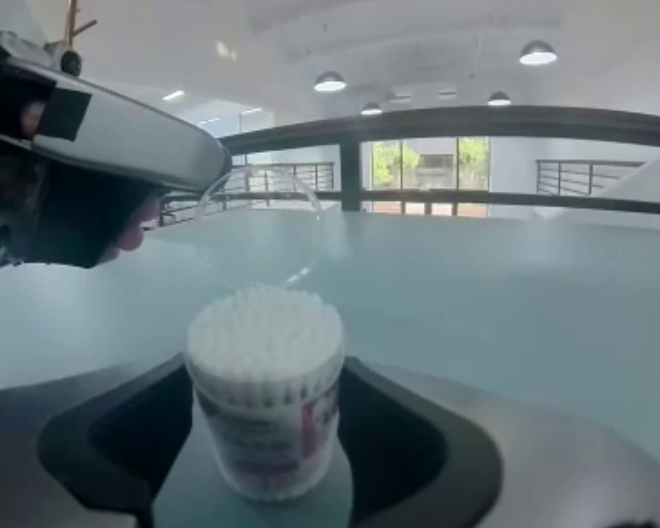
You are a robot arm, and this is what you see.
### Estimate the camera's range to pixel [479, 254].
42 centimeters

### Does the camera see pixel [436, 48] from a shorter distance than pixel [430, 100]? (yes/no)
yes

### Distance between pixel [430, 100] and pixel [436, 48] please
124 centimeters

### How far away does pixel [341, 147] sit from the point where this was shot?
80 centimeters

### Along the viewing direction, how far away is pixel [378, 251]?
45 centimeters

### In this picture, how far from the camera is pixel [436, 0]?
306 centimeters

### From the camera, how far is pixel [517, 236]?
50 centimeters

### What is the Euclidean distance between pixel [378, 251] and pixel [479, 254]?
16 centimeters

